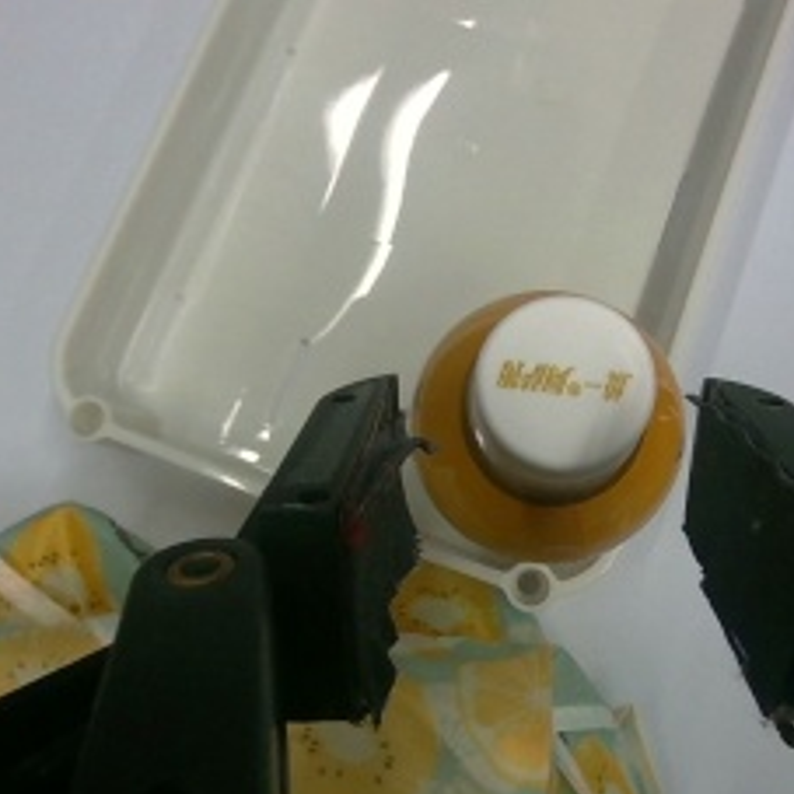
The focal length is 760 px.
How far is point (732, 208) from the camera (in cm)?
30.2
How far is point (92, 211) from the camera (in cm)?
31.6
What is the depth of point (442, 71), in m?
0.32
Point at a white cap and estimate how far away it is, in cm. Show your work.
Position in the image: (564, 369)
Edge pixels: (563, 299), (563, 498)
Size in the image = 498 - 299 = 199 px
Real size ≈ 2.7 cm
Distance from the camera = focal length · real size / size in the image = 760 · 2.7 / 199 = 10.3 cm
